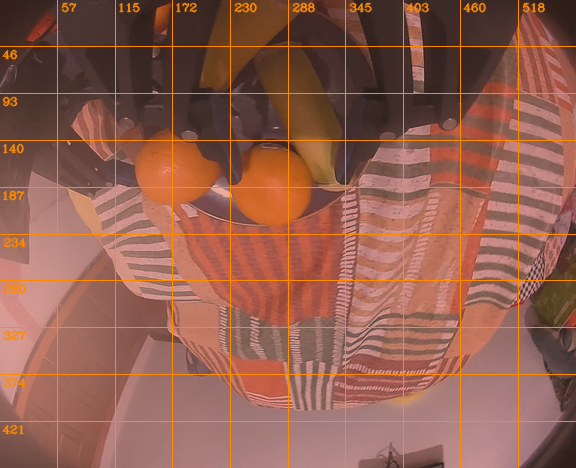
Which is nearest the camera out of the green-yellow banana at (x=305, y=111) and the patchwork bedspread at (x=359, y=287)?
The green-yellow banana, I think.
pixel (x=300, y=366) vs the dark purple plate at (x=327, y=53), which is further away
I think pixel (x=300, y=366).
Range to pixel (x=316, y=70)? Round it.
13 cm.
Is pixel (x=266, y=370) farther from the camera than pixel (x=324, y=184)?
yes
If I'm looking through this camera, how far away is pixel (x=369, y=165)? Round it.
Its depth is about 17 cm.
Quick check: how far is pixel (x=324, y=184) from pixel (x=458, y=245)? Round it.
That's roughly 17 cm.
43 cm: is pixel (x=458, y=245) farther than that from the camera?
no
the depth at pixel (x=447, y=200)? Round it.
It's about 18 cm away.
